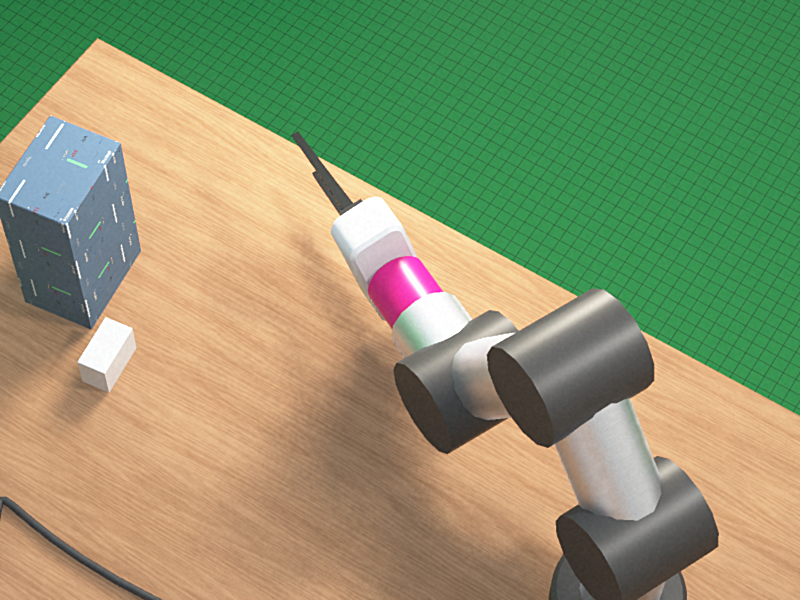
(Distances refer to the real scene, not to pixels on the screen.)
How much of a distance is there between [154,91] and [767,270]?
3.500 ft

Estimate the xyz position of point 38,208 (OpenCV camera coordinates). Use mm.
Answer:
(-289, -73, 1516)

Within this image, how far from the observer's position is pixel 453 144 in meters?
2.651

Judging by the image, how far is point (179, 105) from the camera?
1.777 meters

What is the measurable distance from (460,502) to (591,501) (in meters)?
0.225

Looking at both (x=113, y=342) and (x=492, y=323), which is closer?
(x=492, y=323)

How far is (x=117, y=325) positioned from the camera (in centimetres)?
161.3

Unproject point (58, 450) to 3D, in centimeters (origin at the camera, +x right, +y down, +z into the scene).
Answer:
(-28.7, 12.6, 158.9)

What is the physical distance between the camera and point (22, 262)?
1.599 m

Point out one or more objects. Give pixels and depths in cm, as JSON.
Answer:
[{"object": "block", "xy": [107, 354], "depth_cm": 159.8}]

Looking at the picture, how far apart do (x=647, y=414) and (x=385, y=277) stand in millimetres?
263

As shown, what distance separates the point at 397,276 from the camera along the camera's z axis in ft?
5.032

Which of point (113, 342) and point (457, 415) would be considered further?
point (113, 342)

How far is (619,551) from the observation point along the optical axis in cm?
135.3

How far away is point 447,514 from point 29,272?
40.9 cm

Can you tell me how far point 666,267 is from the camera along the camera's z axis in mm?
2551

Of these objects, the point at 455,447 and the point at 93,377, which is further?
the point at 93,377

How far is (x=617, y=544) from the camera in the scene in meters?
1.353
